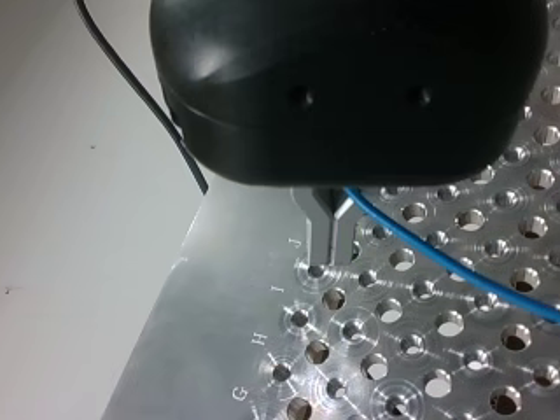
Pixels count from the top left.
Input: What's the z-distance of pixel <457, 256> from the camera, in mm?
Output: 185
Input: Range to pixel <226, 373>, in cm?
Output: 18.9
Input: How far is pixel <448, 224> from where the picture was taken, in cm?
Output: 19.2
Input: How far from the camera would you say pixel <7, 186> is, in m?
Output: 1.360
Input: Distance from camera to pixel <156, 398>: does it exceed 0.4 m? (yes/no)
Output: No
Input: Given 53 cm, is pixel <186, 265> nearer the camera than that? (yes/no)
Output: Yes
